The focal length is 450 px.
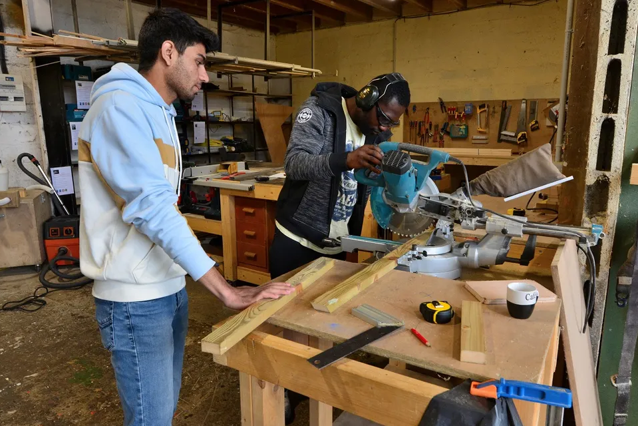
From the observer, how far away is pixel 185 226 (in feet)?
3.40

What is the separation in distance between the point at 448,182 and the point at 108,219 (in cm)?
353

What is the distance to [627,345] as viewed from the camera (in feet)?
4.75

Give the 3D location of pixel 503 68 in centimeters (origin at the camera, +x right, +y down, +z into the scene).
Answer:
(220, -172, 530)

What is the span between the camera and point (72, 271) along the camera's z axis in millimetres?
3955

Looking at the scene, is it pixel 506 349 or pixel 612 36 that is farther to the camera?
pixel 612 36

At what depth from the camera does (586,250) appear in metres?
1.26

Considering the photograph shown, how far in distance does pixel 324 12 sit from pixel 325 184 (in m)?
5.32

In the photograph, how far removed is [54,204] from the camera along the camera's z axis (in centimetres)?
409

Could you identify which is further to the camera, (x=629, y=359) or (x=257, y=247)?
(x=257, y=247)

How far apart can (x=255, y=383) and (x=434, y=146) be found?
16.6 feet

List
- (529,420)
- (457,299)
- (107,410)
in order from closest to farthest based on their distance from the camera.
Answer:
(529,420) < (457,299) < (107,410)

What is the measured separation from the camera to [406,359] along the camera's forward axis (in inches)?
32.6

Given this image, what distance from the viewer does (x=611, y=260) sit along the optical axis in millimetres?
1469

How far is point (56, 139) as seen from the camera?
4230 mm

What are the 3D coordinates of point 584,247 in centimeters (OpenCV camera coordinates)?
(77, 10, 129)

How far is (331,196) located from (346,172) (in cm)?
12

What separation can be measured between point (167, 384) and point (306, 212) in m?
0.76

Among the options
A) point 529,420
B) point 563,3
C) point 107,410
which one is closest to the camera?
point 529,420

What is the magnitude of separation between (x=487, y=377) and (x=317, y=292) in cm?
50

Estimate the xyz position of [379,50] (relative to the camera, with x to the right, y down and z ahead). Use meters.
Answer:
(0.85, -2.27, 6.24)

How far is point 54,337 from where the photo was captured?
2809mm

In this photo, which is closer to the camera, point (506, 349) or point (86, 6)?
point (506, 349)
